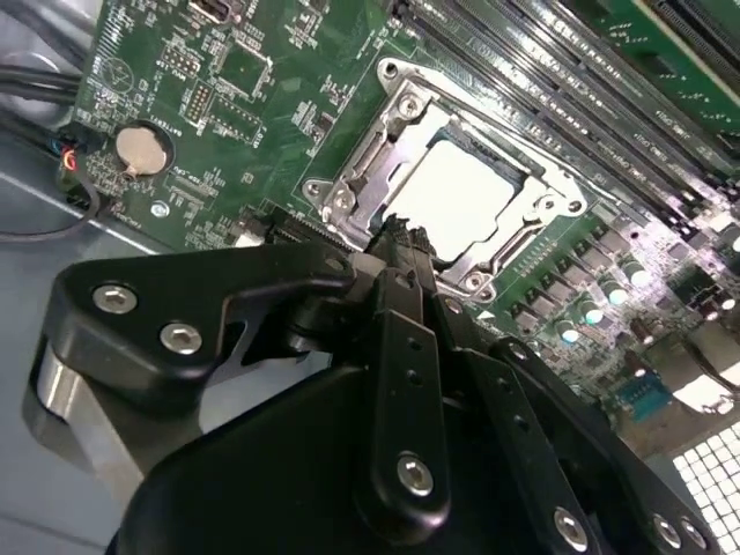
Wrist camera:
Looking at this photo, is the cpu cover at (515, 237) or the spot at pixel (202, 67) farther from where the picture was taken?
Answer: the cpu cover at (515, 237)
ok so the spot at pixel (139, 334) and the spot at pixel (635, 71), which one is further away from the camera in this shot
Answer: the spot at pixel (635, 71)
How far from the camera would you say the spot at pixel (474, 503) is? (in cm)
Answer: approximately 7.0 cm
